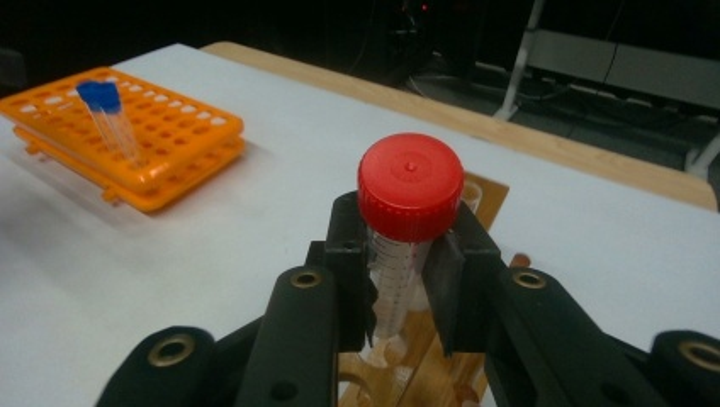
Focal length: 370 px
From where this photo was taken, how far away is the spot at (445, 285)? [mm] About 80 millimeters.
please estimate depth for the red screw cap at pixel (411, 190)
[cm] About 7.0 centimeters.
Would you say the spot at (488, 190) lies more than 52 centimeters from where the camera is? No.
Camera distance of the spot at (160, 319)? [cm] About 25.6 centimeters.
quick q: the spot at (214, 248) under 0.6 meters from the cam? Yes.
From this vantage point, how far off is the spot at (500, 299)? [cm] About 6.7 centimeters.
